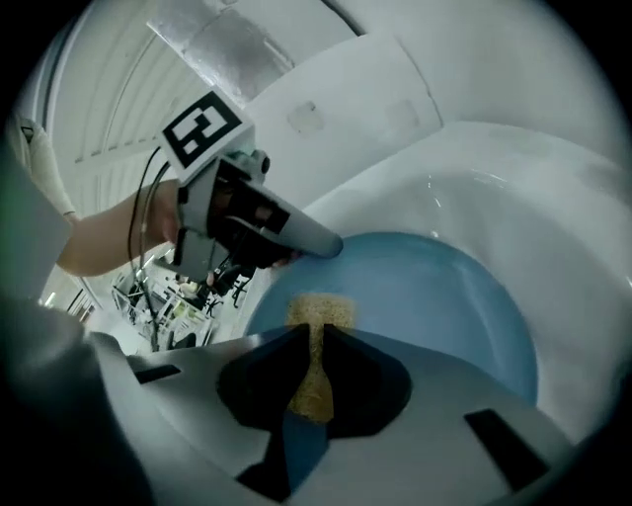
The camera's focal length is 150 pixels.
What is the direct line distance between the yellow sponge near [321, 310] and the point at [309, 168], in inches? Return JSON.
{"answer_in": 10.7}

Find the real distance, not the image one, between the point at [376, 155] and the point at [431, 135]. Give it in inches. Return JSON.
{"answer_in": 4.3}

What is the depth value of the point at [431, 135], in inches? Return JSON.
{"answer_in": 6.9}

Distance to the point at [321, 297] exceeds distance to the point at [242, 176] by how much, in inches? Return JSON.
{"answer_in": 0.9}

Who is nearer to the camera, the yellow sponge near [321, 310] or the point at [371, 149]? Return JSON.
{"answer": "yellow sponge near [321, 310]"}

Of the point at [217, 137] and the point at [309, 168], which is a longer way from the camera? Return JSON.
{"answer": "point at [309, 168]"}

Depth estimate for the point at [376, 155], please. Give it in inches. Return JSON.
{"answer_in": 10.1}

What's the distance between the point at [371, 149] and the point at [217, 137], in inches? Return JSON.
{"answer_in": 10.9}

